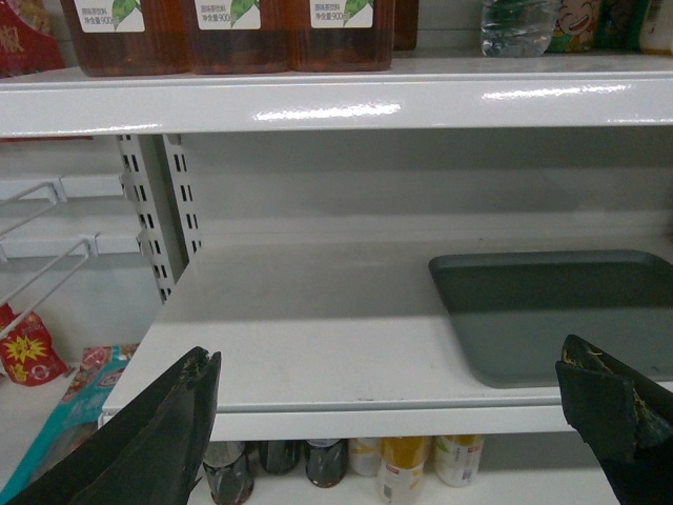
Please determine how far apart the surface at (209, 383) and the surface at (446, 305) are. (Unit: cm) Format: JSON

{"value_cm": 46.6}

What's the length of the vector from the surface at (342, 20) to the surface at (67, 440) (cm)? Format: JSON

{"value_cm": 65.1}

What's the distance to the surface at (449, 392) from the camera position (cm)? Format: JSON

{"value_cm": 40.9}

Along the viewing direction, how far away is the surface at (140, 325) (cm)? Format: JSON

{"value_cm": 75.5}

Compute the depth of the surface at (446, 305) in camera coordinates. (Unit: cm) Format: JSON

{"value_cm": 53.6}

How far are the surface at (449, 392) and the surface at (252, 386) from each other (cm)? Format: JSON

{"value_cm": 19.3}

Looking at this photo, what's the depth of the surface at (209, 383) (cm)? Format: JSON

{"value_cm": 9.7}

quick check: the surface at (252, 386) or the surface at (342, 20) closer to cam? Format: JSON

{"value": "surface at (342, 20)"}

